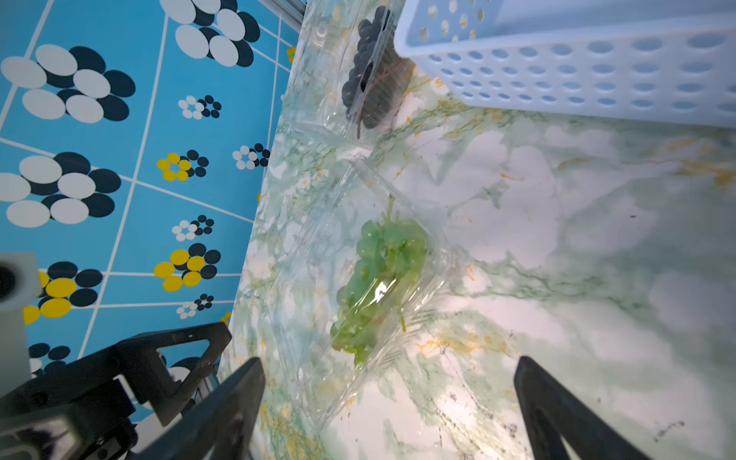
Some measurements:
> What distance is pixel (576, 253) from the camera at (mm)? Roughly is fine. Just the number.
157
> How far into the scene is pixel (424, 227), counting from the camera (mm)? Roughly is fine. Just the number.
231
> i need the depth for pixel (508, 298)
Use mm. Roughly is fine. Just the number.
177
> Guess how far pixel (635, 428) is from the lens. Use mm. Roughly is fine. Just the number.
129
